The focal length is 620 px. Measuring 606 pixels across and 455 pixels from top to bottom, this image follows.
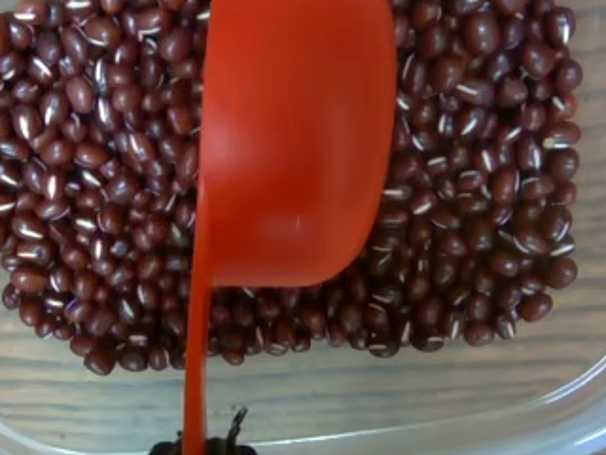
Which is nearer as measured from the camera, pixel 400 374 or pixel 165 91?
pixel 165 91

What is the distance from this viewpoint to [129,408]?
19.5 cm

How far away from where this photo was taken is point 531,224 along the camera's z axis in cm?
14.4

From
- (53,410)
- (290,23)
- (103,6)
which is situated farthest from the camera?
(53,410)

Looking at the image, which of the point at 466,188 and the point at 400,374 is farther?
the point at 400,374

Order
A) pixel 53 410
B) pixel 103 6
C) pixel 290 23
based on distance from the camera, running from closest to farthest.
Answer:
pixel 290 23 → pixel 103 6 → pixel 53 410

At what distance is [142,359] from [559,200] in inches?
4.08

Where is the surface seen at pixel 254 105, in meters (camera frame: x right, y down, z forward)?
(-0.008, -0.020, 0.104)

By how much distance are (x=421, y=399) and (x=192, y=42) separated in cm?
13.5

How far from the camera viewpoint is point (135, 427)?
0.648ft

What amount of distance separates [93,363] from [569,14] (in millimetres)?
132

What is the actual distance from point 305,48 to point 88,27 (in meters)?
0.054

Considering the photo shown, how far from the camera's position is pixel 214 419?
0.198 m

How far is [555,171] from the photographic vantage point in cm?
14.1

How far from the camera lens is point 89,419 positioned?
19.5 cm

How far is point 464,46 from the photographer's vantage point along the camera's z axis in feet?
0.448

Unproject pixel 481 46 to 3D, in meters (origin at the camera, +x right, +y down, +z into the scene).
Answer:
(0.036, -0.037, 0.134)

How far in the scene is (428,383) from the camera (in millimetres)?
203

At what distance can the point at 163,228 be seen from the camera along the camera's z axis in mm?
140

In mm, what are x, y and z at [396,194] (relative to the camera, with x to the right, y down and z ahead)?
(21, -7, 144)

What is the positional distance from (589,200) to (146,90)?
5.16 inches

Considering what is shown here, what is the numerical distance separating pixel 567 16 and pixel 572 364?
0.116m

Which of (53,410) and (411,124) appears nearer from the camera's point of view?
(411,124)
